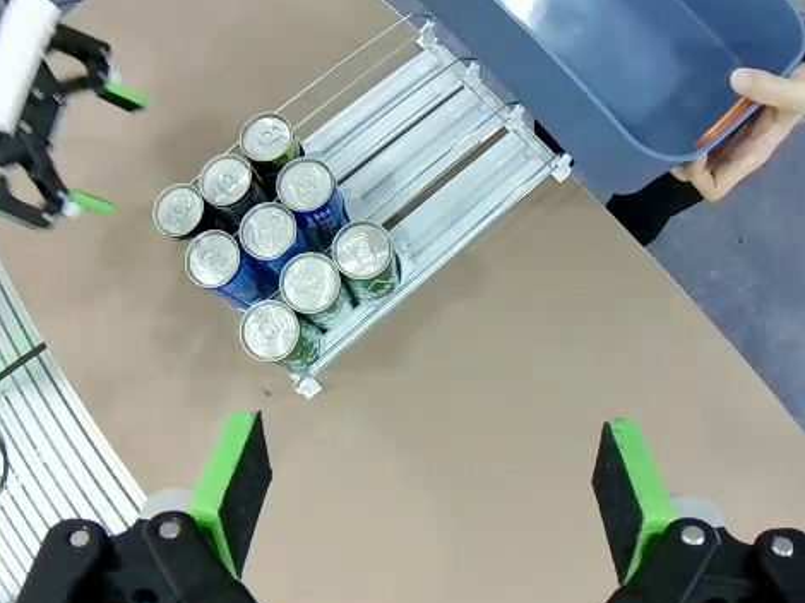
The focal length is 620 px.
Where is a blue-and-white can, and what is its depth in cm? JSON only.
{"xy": [310, 192], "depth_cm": 52.9}
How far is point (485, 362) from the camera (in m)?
0.633
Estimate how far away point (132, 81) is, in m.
0.720
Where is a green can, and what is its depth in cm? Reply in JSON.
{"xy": [363, 252], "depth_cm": 51.6}
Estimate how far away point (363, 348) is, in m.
0.640
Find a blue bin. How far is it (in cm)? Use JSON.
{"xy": [603, 2], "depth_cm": 48.2}
